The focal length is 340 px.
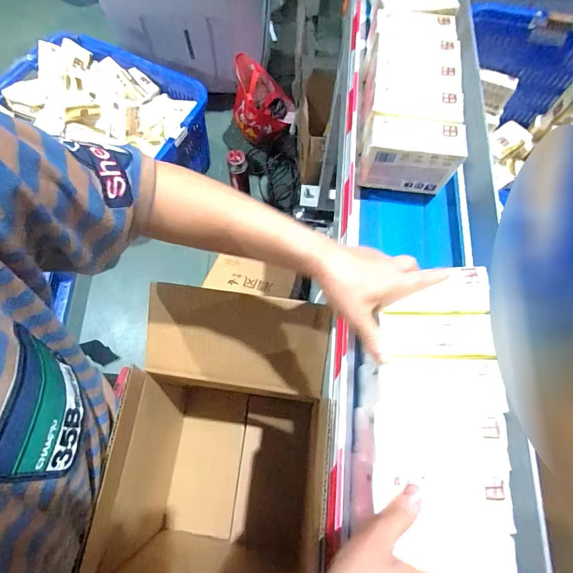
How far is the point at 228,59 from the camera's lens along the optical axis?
4.726ft

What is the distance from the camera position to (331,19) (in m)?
1.02

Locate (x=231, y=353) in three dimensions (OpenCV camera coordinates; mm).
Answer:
(-79, 95, 478)

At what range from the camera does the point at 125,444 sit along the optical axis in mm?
464

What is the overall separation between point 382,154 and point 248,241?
245mm

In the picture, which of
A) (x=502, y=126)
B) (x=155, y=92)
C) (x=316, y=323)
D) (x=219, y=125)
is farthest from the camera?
(x=219, y=125)

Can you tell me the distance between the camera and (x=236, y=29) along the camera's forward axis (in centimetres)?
133.4

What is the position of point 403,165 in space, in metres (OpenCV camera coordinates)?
(0.156, -0.161, 0.449)

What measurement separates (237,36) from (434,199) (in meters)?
1.30

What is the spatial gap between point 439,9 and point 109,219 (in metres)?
0.60

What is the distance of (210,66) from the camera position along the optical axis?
4.880ft

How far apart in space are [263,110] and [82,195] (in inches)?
52.82

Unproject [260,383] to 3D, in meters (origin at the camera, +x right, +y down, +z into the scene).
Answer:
(-0.037, 0.139, 0.479)

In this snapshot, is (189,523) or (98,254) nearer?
(98,254)

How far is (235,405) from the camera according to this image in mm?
700

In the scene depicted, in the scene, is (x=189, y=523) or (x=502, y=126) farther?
(x=502, y=126)

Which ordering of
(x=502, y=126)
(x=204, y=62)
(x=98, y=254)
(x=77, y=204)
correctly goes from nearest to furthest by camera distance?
1. (x=77, y=204)
2. (x=98, y=254)
3. (x=502, y=126)
4. (x=204, y=62)

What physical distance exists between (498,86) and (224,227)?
40.80 inches

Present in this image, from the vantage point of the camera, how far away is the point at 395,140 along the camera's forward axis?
0.43m

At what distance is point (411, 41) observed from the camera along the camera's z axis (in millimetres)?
494

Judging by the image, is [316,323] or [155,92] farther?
[155,92]

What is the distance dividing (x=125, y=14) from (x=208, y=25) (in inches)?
12.23

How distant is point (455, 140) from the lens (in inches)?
16.83
